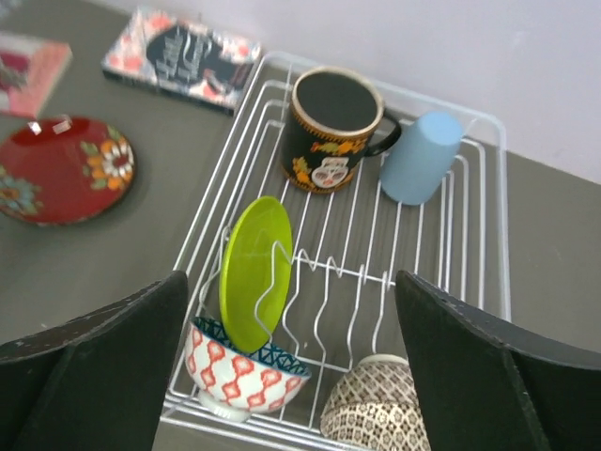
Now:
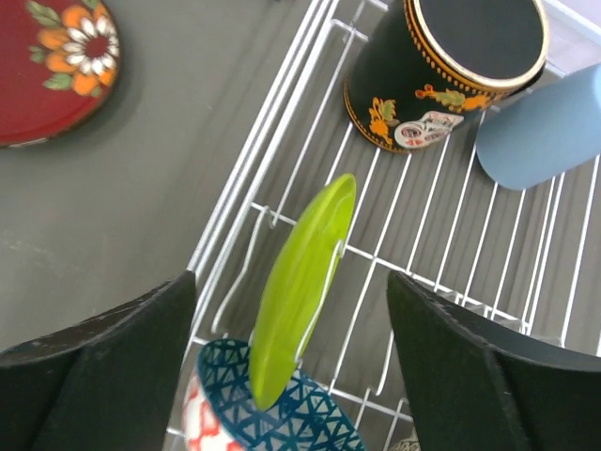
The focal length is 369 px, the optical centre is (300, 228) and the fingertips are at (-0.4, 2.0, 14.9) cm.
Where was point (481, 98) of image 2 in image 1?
[347, 143]
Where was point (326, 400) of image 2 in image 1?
[289, 358]
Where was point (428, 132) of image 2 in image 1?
[331, 173]
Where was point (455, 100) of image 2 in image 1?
[333, 148]
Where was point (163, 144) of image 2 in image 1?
[165, 212]
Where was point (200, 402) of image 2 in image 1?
[206, 344]
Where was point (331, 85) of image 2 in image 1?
[271, 160]
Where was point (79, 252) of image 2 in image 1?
[113, 287]
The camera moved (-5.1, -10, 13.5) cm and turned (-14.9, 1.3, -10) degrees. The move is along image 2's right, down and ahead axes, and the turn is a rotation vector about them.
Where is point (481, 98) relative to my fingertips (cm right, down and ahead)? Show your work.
Same point in image 1: (347, 143)
Lens distortion: small
Without the rotation = (347, 143) rotated by (14.9, -1.3, 10) degrees = (367, 44)
Shift in x = 367 - 481 = -114 px
Pixels from centre = 367 - 300 = 67 px
Depth = (focal length × move right - pixels from centre × move ahead) / shift = (369 × (-5.1) - 67 × 13.5) / (-114) = (-1881.9 - 904.5) / (-114) = -2786.4 / (-114) = 24.4 cm
Right of the camera ≈ 12.1 cm
Down from the camera ≈ -8.7 cm
From the fingertips = (right, down, depth) - fingertips = (12.1, -8.7, 24.4) - (-0.4, 2.0, 14.9) = (12.5, -10.7, 9.5) cm
Is that point where the fingertips would close? no
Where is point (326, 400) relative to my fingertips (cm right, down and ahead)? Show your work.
Same point in image 1: (289, 358)
Lens distortion: small
Without the rotation = (289, 358) rotated by (14.9, -1.3, 10) degrees = (268, 253)
Shift in y = 253 - 400 = -147 px
Pixels from centre = 253 - 228 = 25 px
Depth = (focal length × move down - pixels from centre × move ahead) / shift = (369 × (-10) - 25 × 13.5) / (-147) = (-3690 - 337.5) / (-147) = -4027.5 / (-147) = 27.4 cm
Right of the camera = (x - centre x) × depth / focal length = (326 - 300) × 27.4 / 369 = 1.9 cm
Down from the camera = (y - centre y) × depth / focal length = (400 - 228) × 27.4 / 369 = 12.8 cm
From the fingertips = (right, down, depth) - fingertips = (1.9, 12.8, 27.4) - (-0.4, 2.0, 14.9) = (2.3, 10.8, 12.5) cm
Is that point where the fingertips would close? no
